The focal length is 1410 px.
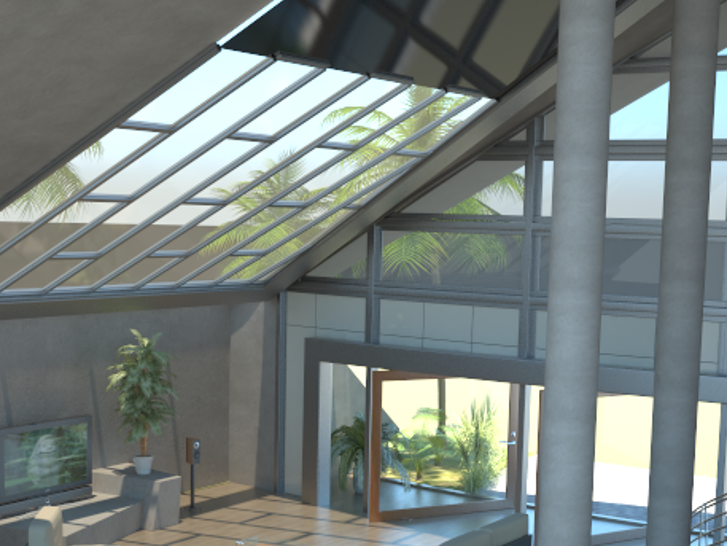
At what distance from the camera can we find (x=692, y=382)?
11883 mm

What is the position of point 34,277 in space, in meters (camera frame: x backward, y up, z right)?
(-14.90, -0.06, -3.45)

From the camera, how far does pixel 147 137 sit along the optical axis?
12500 mm

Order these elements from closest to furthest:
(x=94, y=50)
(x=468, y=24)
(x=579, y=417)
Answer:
(x=579, y=417) → (x=94, y=50) → (x=468, y=24)

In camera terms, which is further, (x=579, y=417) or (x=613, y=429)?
(x=613, y=429)

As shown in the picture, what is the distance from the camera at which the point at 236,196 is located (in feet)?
49.2

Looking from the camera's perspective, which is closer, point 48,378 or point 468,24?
point 468,24

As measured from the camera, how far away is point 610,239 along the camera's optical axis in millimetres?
16436

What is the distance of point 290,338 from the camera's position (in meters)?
19.7

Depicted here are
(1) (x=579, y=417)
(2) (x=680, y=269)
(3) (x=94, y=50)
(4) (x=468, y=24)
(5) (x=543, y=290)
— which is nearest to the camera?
(1) (x=579, y=417)

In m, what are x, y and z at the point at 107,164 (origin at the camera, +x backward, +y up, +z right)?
(-12.72, 0.95, -2.27)

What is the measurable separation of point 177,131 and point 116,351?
6450 millimetres

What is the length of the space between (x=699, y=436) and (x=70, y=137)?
1708cm

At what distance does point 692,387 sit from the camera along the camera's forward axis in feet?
39.0

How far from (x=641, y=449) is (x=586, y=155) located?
331 inches

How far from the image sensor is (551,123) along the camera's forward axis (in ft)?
55.3

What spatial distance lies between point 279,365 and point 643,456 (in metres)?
5.34

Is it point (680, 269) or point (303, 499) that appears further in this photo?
point (303, 499)

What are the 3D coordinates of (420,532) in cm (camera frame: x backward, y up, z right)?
(-1753, -326, 72)

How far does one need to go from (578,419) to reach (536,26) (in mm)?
5263

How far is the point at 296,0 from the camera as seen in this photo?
1111 cm

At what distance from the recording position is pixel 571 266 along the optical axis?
9839mm

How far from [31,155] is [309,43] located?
8.20 ft
